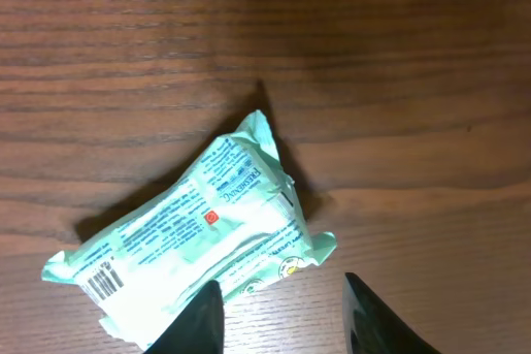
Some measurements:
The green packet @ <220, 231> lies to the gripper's left.
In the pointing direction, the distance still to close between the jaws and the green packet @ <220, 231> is 5.3 centimetres.
